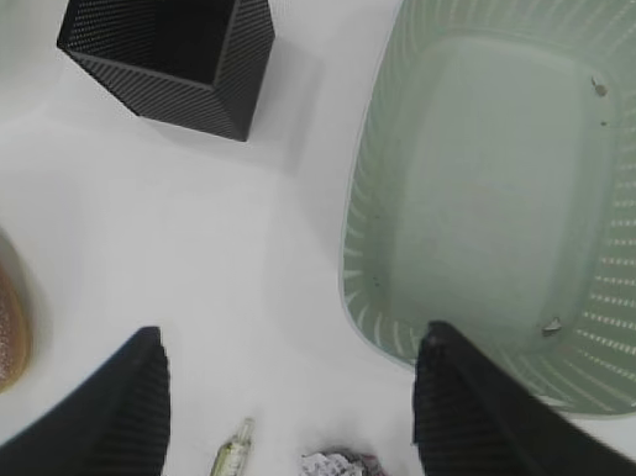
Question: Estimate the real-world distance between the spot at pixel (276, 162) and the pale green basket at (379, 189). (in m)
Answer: Straight line: 0.064 meters.

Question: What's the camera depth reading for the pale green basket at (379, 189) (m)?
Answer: Around 0.351 meters.

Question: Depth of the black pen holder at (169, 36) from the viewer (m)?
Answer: Maybe 0.363 meters.

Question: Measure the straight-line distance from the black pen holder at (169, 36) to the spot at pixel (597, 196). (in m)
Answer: Somewhere around 0.267 meters.

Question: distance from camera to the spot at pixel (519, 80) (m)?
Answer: Close to 0.359 meters.

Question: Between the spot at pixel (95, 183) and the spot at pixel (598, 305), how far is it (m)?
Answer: Close to 0.292 meters.

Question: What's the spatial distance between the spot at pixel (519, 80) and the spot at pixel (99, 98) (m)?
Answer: That's roughly 0.252 meters.

